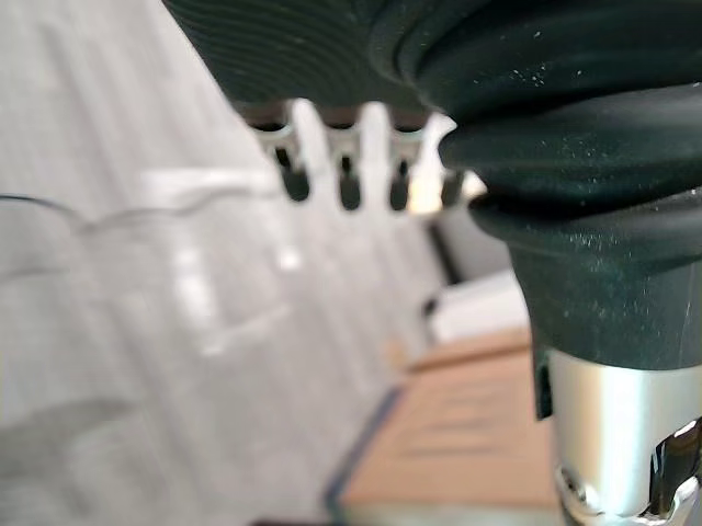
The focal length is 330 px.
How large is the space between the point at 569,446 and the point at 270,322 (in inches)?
32.96

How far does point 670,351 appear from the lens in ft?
0.167

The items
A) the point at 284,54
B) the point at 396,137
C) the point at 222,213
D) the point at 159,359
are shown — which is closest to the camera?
the point at 284,54

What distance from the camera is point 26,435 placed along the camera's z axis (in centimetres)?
43.1

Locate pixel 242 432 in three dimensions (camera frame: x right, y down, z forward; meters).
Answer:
(-0.246, 0.333, 0.691)

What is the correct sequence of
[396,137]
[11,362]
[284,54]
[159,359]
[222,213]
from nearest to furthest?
1. [284,54]
2. [396,137]
3. [11,362]
4. [159,359]
5. [222,213]

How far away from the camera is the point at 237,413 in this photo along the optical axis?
693mm

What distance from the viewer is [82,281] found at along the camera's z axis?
542 millimetres

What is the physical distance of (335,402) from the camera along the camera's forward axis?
3.119 ft

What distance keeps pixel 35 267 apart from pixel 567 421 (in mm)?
685

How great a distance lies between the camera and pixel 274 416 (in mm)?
767

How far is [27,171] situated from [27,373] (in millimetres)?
317

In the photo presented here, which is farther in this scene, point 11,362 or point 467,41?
point 11,362

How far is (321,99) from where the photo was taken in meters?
0.091

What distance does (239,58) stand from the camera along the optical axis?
0.249 ft

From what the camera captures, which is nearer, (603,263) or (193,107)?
(603,263)

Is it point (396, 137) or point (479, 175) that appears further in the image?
point (396, 137)

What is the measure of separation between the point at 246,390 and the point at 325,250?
568 millimetres

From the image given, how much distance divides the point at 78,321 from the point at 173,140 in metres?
0.467

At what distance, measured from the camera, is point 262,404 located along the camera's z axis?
751mm

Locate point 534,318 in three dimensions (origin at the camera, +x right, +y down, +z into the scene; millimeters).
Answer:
(35, 9, 67)

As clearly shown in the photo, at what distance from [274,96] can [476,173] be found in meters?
0.059

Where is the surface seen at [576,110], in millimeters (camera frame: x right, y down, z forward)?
(31, -23, 48)
